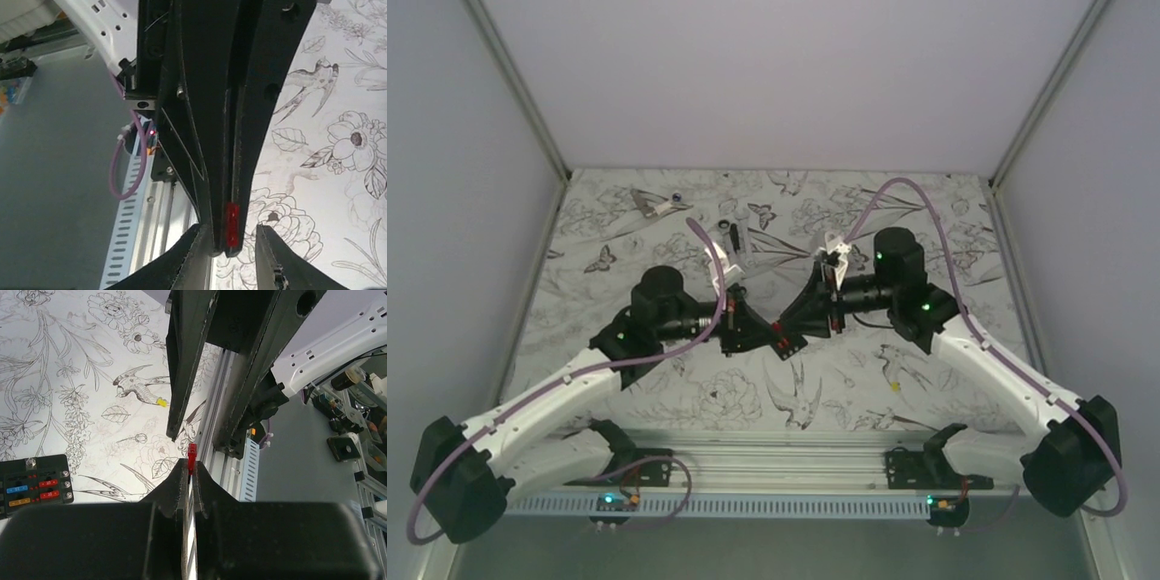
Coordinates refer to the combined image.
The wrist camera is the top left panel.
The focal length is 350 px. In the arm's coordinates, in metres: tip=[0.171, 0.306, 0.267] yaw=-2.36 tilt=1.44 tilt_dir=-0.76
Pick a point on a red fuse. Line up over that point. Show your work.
Red fuse: pixel (231, 223)
Spot straight below the gripper: (236, 251)
Error right in the picture ≈ -0.001 m
Error up in the picture ≈ 0.011 m
Picture right, in the arm's axes = (cos(yaw), sin(yaw)) = (cos(-2.36), sin(-2.36)) = (-0.710, -0.704)
Picture up, in the arm's axes = (-sin(yaw), cos(yaw)) = (0.704, -0.710)
Move = error right × picture right + error up × picture up = -0.001 × (-0.710, -0.704) + 0.011 × (0.704, -0.710) = (0.008, -0.007) m
New position = tip + move = (0.171, 0.306) + (0.008, -0.007) = (0.179, 0.299) m
Distance to move = √(0.008² + (-0.007)²) = 0.011 m
Lined up already (within 0.02 m)? 0.011 < 0.02, so yes
